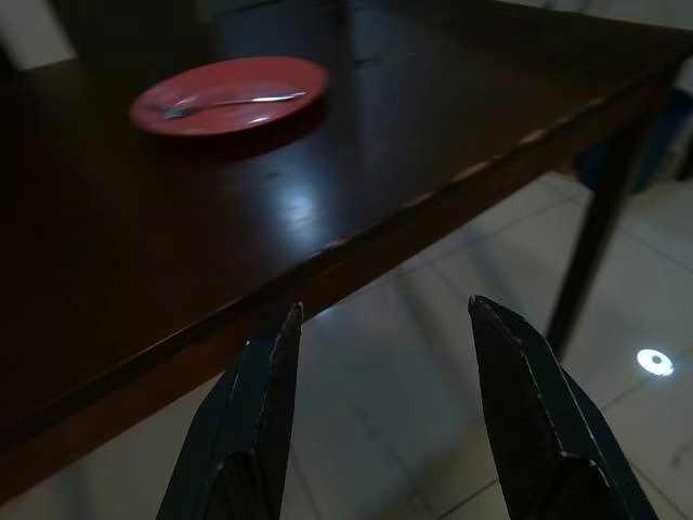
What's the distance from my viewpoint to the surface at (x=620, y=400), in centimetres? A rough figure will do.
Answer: 92 centimetres from the camera.
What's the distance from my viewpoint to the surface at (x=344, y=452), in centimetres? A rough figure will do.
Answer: 89 centimetres from the camera.
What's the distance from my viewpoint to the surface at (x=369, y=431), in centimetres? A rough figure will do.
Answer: 92 centimetres from the camera.
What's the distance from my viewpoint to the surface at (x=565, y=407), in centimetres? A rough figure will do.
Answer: 7 centimetres from the camera.
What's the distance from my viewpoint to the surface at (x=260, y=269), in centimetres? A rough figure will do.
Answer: 28 centimetres from the camera.
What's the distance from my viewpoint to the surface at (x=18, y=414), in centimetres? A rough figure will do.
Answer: 23 centimetres from the camera.
